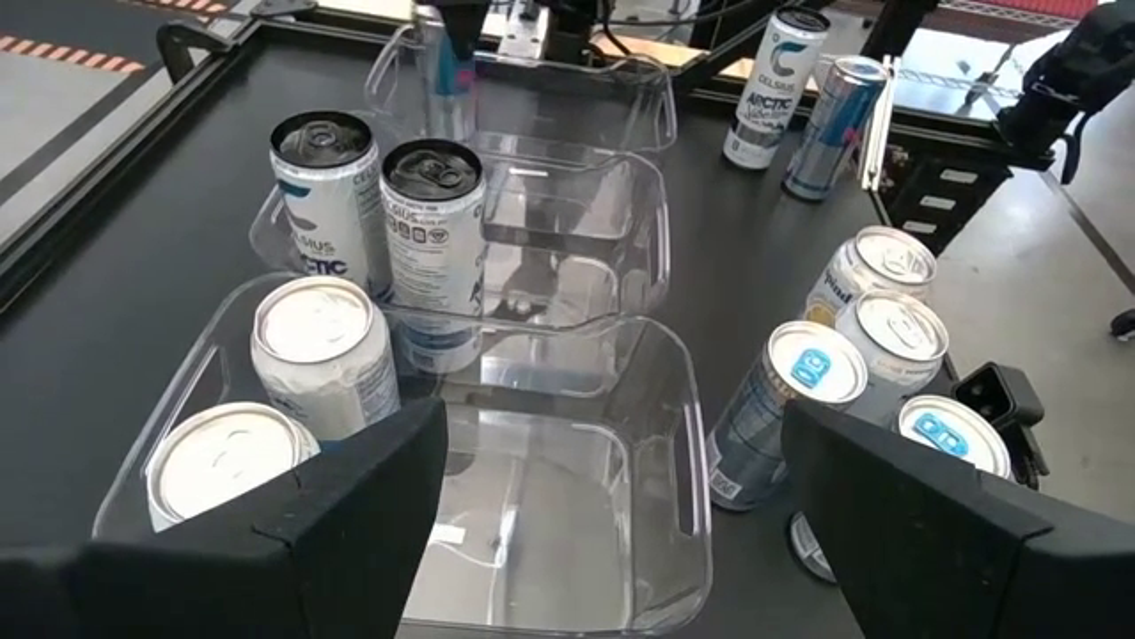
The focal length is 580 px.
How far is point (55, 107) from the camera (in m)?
1.95
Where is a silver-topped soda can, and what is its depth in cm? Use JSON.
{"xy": [321, 334], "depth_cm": 27.4}
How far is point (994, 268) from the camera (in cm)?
202.5
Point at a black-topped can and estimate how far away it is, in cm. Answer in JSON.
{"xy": [431, 169], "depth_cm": 30.6}
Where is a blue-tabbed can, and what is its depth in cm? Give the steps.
Location: (857, 77)
Edge pixels: (811, 117), (859, 139)
Size in the image = √((859 - 811)² + (139 - 117)²) = 53 px
Actual size ≈ 5.2 cm
Depth = focal length × actual size / size in the image = 580 × 5.2 / 53 = 56.9 cm
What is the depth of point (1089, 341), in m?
1.83
